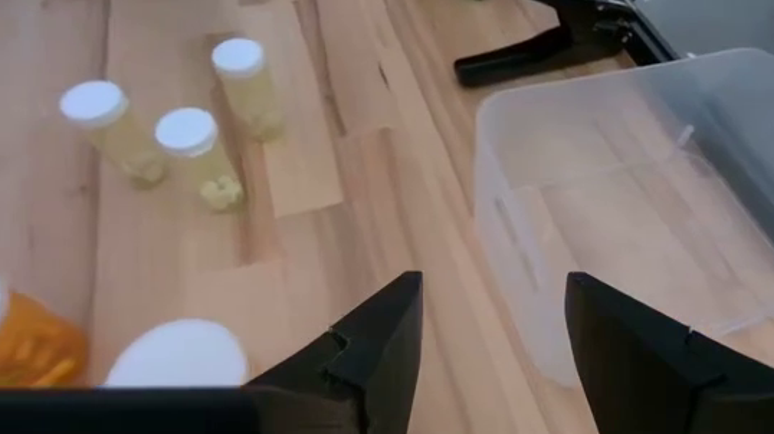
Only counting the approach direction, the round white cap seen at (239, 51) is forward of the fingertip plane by 17 cm.
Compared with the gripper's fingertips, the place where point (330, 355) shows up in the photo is lower.
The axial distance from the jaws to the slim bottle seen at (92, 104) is 13 cm.
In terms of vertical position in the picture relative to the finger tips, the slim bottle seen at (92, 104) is further up.
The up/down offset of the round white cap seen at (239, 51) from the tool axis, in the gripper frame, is 5 cm up.
